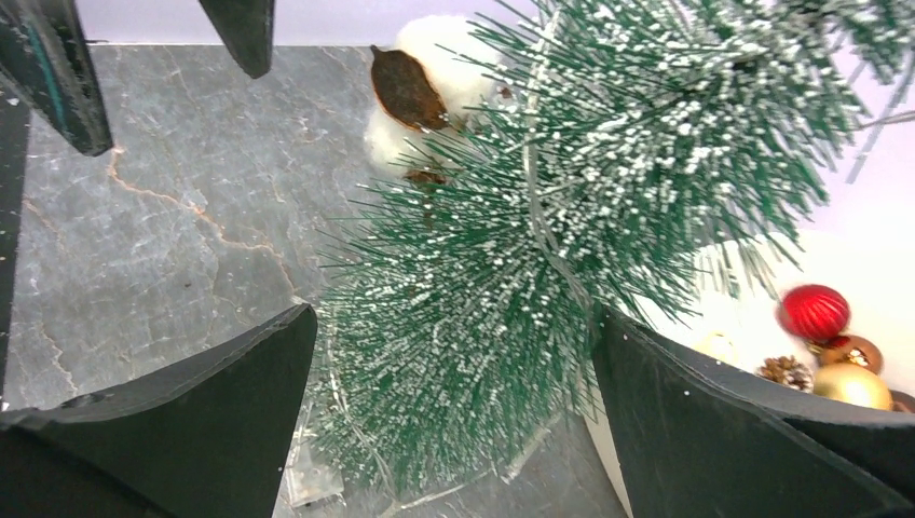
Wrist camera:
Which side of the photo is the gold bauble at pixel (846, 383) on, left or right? Right.
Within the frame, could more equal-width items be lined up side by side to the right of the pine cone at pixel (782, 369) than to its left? No.
